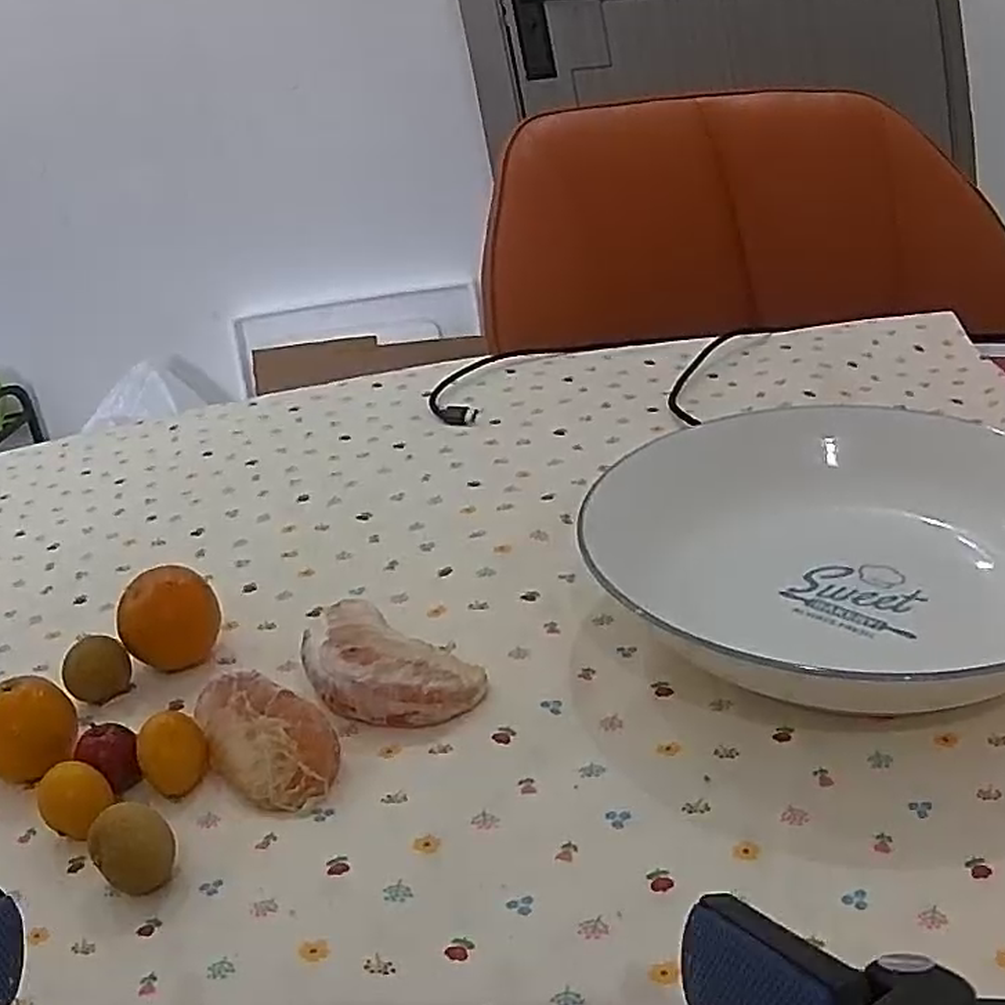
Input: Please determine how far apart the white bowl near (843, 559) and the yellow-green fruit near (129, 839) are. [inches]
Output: Approximately 10.8 in.
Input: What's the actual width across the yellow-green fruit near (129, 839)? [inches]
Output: The yellow-green fruit near (129, 839): about 1.1 in.
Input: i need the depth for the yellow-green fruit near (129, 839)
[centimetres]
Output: 28.7 cm.
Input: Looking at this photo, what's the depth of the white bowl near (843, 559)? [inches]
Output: It's about 14.1 in away.
